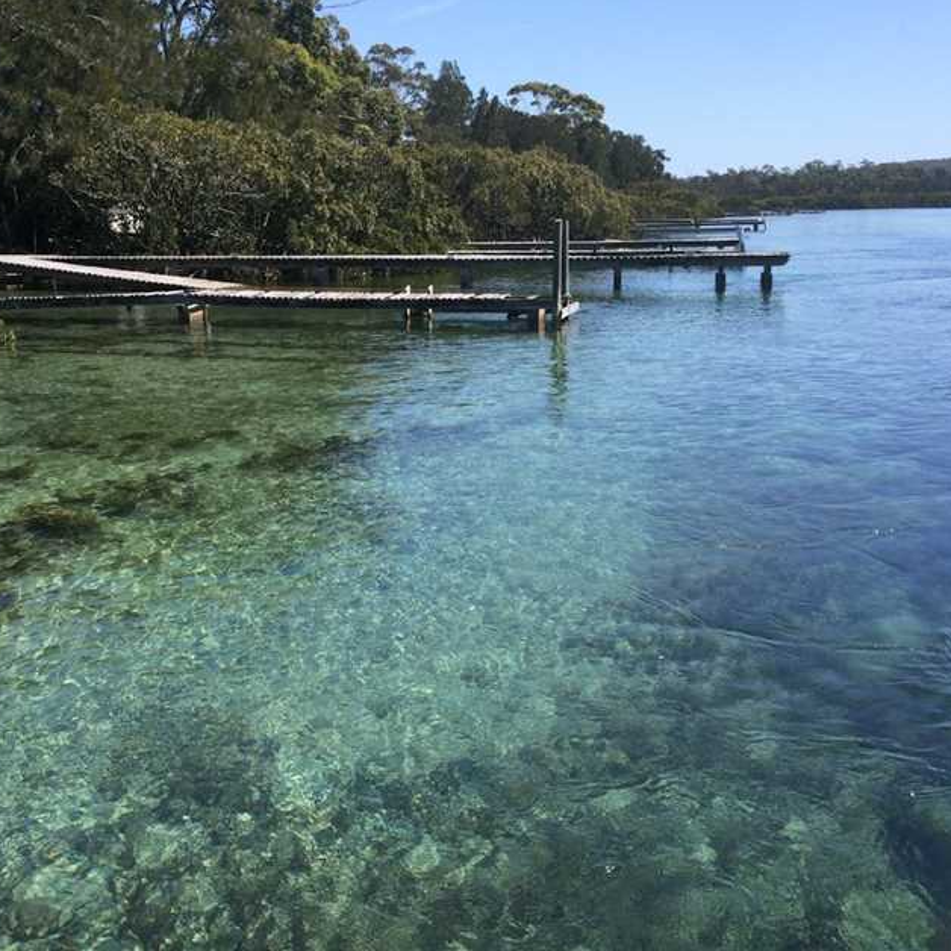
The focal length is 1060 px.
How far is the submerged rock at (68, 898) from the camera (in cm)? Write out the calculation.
Endpoints: (11, 910), (114, 910)
Actual span ≈ 35.9 cm
Span in the image = 114 - 11 = 103 px
Depth = focal length × actual span / span in the image = 1060 × 35.9 / 103 = 369.5 cm
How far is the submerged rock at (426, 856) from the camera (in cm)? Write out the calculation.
Endpoints: (410, 872), (440, 845)
Actual span ≈ 15.0 cm
Span in the image = √((440 - 410)² + (872 - 845)²) = 40 px
Depth = focal length × actual span / span in the image = 1060 × 15.0 / 40 = 397.5 cm
